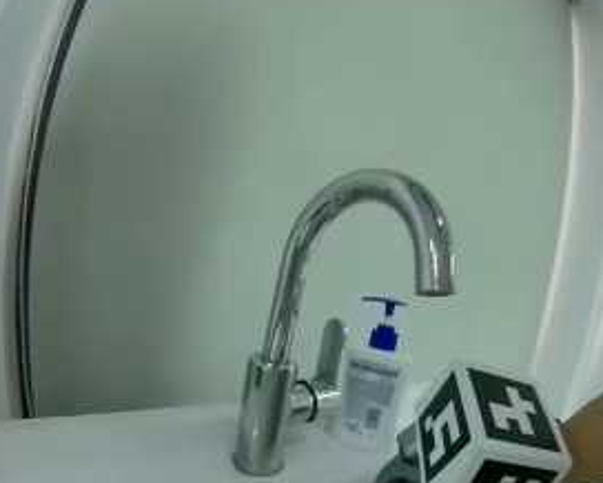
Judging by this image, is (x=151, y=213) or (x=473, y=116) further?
(x=473, y=116)

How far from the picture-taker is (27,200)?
338 mm

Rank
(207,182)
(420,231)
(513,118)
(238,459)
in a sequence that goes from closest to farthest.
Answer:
(420,231)
(238,459)
(207,182)
(513,118)

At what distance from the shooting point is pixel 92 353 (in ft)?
1.191

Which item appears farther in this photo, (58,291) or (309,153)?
(309,153)

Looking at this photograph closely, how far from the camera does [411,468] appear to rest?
20.9cm

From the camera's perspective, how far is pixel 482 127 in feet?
2.633

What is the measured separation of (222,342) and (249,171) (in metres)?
0.241

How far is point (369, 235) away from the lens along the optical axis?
598 mm

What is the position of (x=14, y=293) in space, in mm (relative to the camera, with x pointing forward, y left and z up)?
(320, 325, -34)

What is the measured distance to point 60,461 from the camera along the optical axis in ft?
0.644

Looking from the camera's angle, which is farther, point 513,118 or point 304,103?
point 513,118

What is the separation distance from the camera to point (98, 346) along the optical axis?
14.48 inches

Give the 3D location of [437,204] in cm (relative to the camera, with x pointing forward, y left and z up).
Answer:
(20.1, -8.1, 2.5)

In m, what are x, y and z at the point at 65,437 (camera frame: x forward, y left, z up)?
(0.207, 0.196, -0.142)

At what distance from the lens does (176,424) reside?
0.262 m

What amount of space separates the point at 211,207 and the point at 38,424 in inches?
12.75

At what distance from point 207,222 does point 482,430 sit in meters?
0.401

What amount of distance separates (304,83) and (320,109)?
47mm

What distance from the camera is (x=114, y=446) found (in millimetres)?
225

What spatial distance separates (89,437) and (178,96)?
407mm

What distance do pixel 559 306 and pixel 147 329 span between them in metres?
1.385

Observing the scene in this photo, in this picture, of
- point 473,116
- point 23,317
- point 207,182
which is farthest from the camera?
point 473,116
